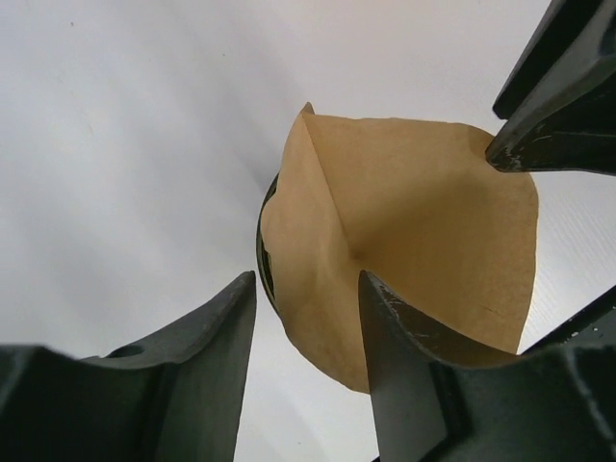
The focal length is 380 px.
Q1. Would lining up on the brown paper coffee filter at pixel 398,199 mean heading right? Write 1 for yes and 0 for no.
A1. 1

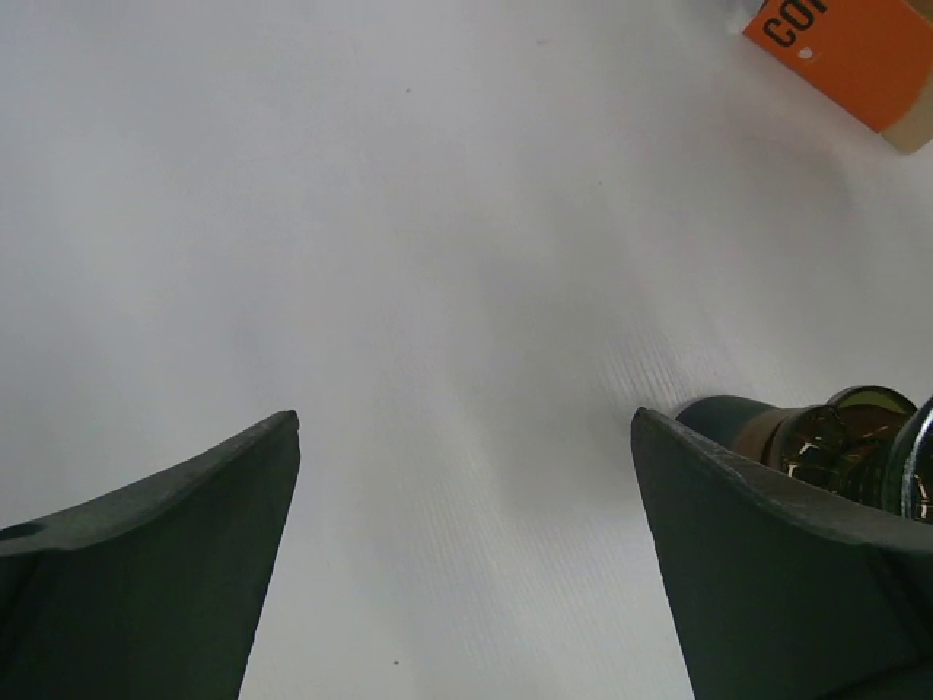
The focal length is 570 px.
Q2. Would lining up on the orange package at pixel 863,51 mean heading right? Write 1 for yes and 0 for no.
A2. 1

